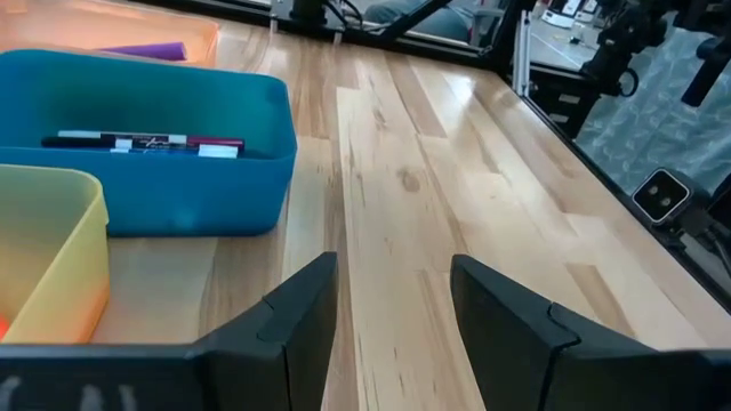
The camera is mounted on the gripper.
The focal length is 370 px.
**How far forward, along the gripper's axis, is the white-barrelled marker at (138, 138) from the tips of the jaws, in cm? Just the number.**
19.7

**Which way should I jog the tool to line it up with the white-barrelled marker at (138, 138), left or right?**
left

